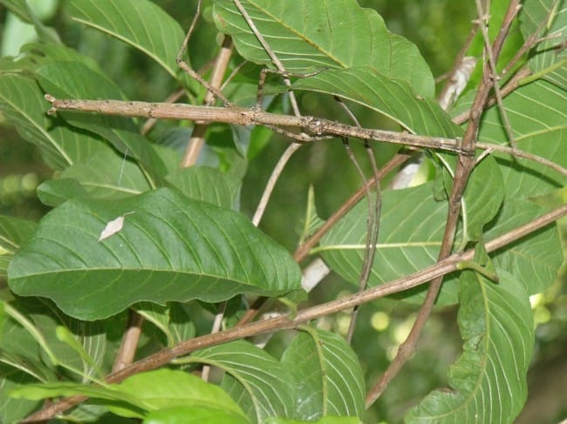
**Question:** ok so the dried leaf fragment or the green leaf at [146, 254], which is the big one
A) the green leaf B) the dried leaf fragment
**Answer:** A)

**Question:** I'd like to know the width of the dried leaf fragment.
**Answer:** 0.2in

